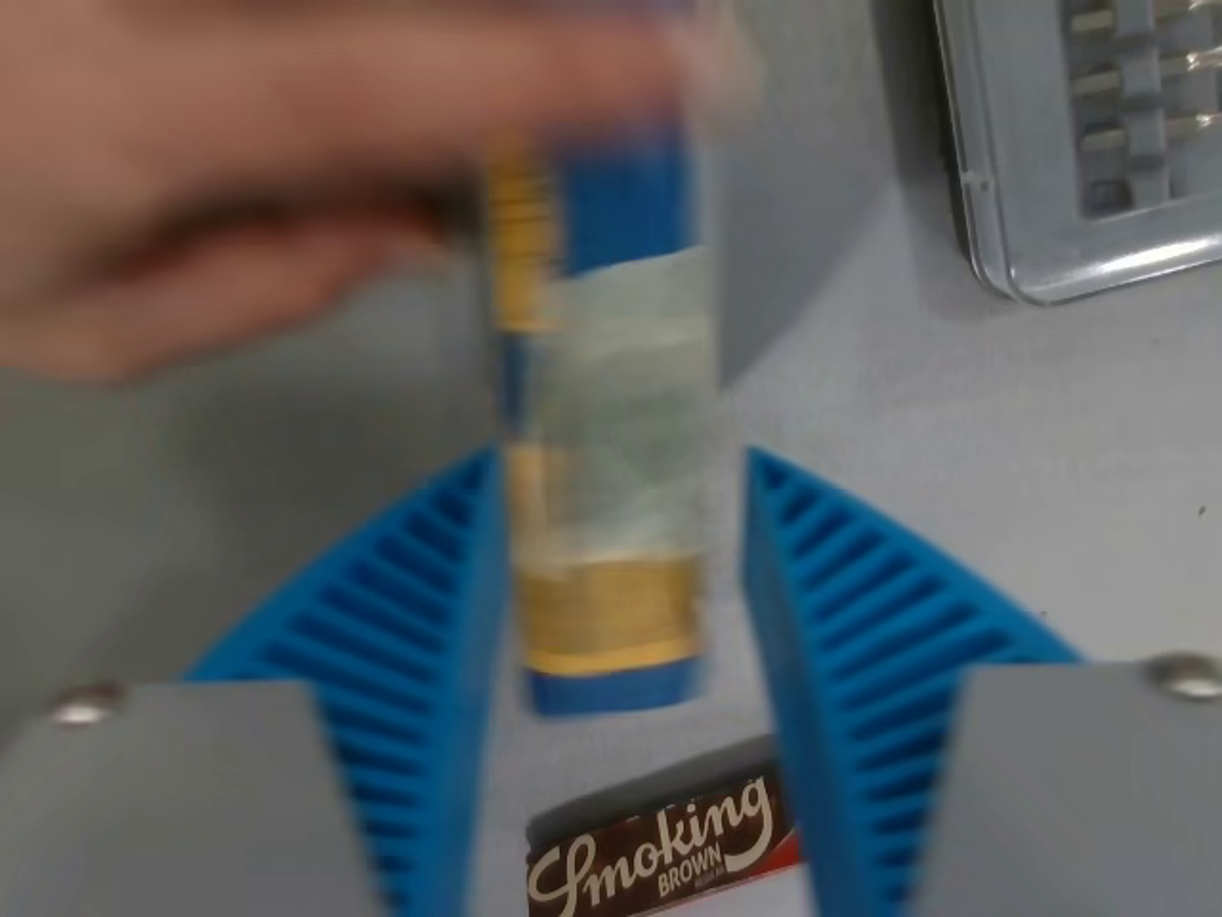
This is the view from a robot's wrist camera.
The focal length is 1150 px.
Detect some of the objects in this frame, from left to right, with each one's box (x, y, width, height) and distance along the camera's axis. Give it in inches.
1. brown rolling paper pack: [527, 766, 275, 151], 10.1 in
2. clear plastic case: [938, 0, 284, 304], 7.8 in
3. metal screwdriver bit: [1073, 46, 149, 51], 7.7 in
4. metal screwdriver bit: [1081, 115, 141, 38], 7.7 in

